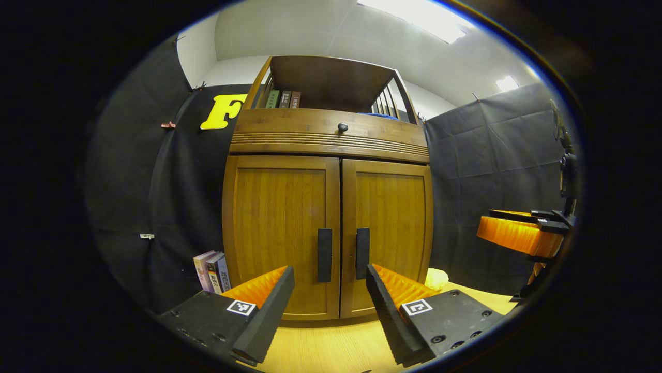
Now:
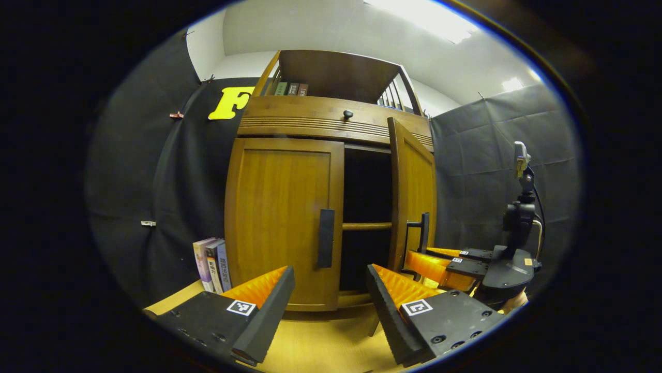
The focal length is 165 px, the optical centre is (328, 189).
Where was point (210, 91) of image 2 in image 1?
[202, 99]
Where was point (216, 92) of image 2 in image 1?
[208, 100]
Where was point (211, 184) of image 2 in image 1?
[207, 196]
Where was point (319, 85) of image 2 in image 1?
[312, 92]
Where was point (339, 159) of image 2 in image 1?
[334, 176]
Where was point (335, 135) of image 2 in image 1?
[330, 151]
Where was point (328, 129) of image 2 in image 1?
[323, 145]
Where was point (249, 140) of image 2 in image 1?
[242, 157]
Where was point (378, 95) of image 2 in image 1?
[372, 100]
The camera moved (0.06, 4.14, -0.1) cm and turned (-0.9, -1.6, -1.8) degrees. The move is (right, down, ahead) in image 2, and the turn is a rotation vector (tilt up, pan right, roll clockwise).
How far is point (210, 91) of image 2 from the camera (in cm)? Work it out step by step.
Same point in image 1: (202, 99)
Lens distortion: too large to triangulate
Depth ≈ 73.4 cm
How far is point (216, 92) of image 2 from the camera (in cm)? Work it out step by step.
Same point in image 1: (208, 100)
Lens distortion: too large to triangulate
Depth ≈ 74.8 cm
